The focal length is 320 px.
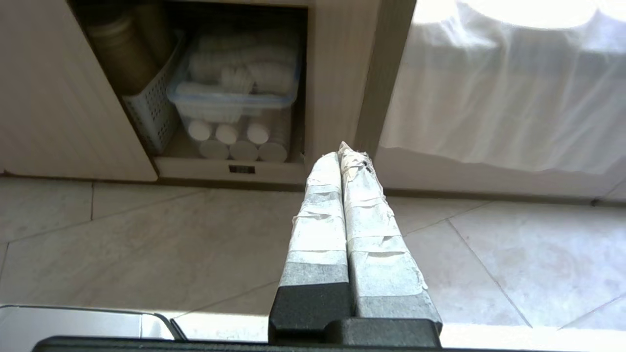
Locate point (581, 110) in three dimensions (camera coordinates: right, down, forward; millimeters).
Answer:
(539, -139, 626)

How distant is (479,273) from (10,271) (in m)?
1.117

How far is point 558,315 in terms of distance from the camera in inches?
27.90

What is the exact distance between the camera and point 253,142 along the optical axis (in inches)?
31.50

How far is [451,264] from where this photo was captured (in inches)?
30.75

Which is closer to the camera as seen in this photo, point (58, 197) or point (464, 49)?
point (464, 49)

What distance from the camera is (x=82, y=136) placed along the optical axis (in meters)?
0.706

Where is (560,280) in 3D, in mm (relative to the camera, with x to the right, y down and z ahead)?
(601, 249, 761)

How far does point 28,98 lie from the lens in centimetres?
62.1

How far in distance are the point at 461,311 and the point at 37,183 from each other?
1175 mm

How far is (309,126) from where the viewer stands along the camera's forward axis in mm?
722

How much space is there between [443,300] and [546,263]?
0.303 meters

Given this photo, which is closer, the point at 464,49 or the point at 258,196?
the point at 464,49

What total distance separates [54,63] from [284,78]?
0.450 metres

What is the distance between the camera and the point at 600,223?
0.868m

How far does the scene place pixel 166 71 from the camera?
0.812 metres

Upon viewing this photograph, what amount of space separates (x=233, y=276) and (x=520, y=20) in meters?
0.777

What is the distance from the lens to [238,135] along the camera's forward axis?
2.584 feet

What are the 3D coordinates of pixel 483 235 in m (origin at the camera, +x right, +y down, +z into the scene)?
(0.451, 0.152, 0.834)

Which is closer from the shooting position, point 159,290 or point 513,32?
point 513,32

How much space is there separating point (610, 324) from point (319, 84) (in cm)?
83.4
